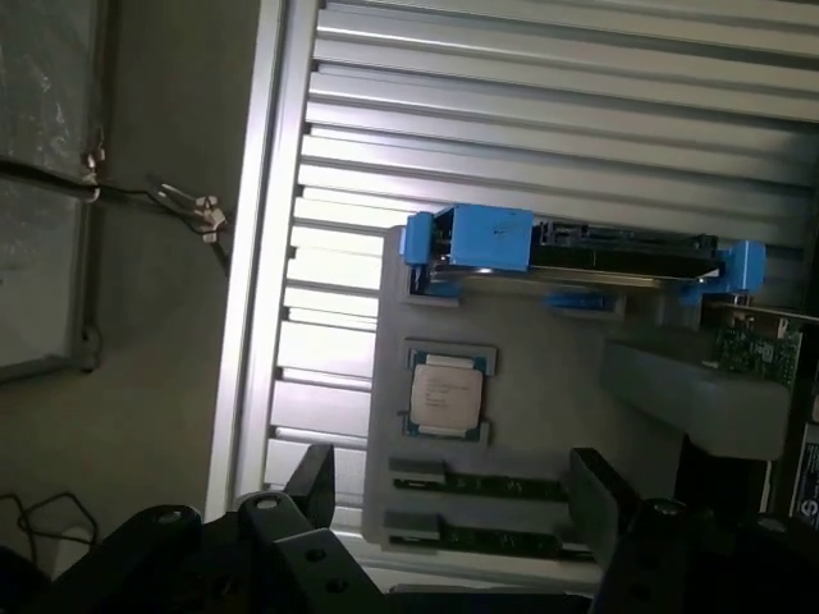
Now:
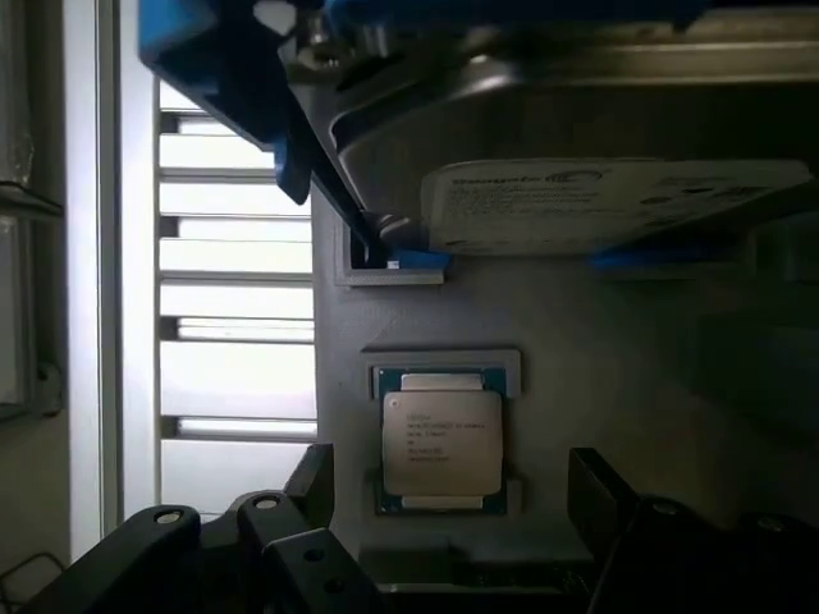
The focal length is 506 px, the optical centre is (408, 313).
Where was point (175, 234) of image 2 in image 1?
[295, 257]
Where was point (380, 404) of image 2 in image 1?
[413, 371]
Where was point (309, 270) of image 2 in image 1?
[377, 288]
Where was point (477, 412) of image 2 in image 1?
[468, 381]
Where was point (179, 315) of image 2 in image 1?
[293, 306]
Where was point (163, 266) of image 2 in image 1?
[288, 276]
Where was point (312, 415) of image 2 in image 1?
[370, 375]
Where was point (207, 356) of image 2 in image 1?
[309, 332]
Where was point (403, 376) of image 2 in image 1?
[428, 356]
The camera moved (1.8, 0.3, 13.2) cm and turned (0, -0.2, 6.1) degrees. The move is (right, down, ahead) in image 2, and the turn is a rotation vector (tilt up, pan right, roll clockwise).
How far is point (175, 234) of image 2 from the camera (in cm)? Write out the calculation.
Same point in image 1: (295, 257)
Lens distortion: small
Without the rotation = (295, 257) rotated by (0, 0.2, -6.1) degrees = (292, 269)
Parallax in x = 292 - 175 = 117 px
Pixels from centre = 292 - 408 = -116 px
Depth = (focal length * move right - pixels from centre * move ahead) / parallax = (506 * 1.8 - (-116) * 13.2) / 117 = (910.8 - (-1531.2)) / 117 = 2442 / 117 = 20.9 cm
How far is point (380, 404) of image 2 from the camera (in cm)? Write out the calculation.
Same point in image 1: (413, 371)
Lens distortion: small
Without the rotation = (413, 371) rotated by (0, 0.2, -6.1) degrees = (421, 370)
Parallax in x = 421 - 380 = 41 px
Pixels from centre = 421 - 408 = 13 px
Depth = (focal length * move right - pixels from centre * move ahead) / parallax = (506 * 1.8 - 13 * 13.2) / 41 = (910.8 - 171.6) / 41 = 739.2 / 41 = 18.0 cm
